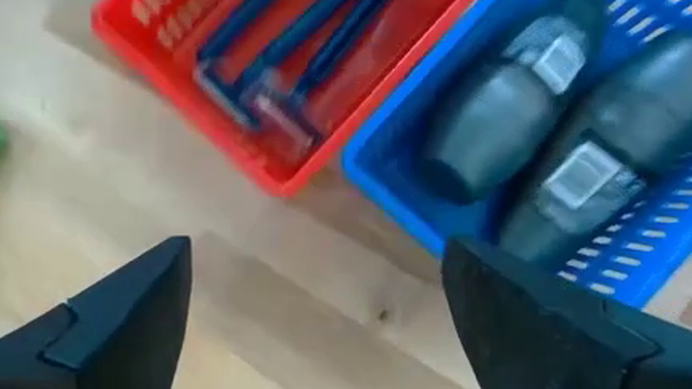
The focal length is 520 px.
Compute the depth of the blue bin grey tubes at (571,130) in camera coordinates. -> Along the camera's viewing axis, the blue bin grey tubes at (571,130) is 22.4 centimeters out.
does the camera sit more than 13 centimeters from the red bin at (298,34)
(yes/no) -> yes
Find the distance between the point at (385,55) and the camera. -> In this image, the depth of the point at (385,55) is roughly 25.5 centimeters.
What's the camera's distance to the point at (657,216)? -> The z-distance from the camera to the point at (657,216) is 21.6 centimeters.
